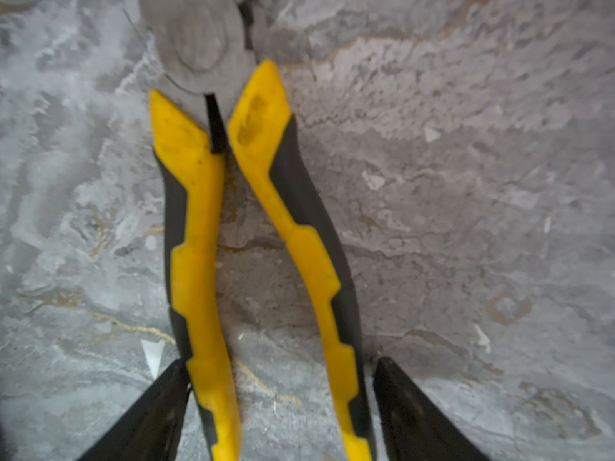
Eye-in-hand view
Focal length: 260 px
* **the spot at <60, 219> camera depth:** 0.083 m.
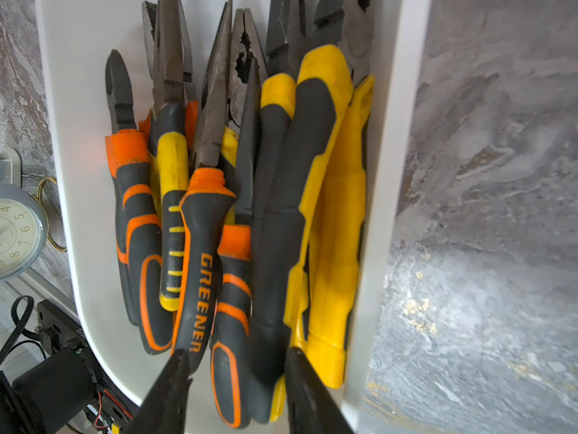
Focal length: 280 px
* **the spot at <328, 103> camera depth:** 0.100 m.
